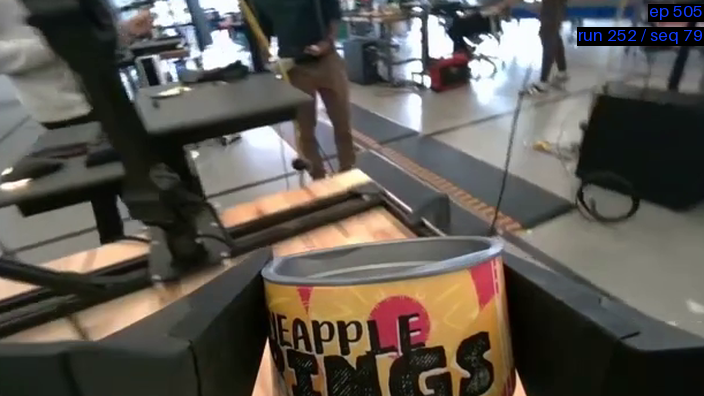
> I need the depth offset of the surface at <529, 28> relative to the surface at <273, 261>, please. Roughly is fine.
4.3m.
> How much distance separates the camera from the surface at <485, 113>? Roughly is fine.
3.7m.
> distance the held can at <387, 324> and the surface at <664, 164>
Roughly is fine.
2.6m.
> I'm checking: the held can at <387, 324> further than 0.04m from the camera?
Yep.
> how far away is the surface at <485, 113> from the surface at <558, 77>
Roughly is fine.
1.0m.
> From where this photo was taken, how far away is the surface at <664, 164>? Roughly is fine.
2.0m.
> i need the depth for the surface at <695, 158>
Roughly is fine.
1.9m.
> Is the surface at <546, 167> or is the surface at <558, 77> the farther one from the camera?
The surface at <558, 77>.
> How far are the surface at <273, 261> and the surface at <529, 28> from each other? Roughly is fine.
5.1m.
